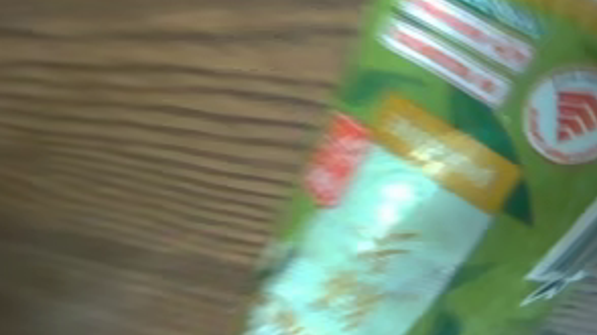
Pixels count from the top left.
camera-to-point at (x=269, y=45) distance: 176 millimetres
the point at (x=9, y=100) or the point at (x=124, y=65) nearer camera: The point at (x=124, y=65)
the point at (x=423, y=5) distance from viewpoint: 108 millimetres
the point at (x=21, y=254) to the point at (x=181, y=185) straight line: 89 millimetres
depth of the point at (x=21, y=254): 247 millimetres
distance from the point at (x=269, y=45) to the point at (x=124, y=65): 53 millimetres
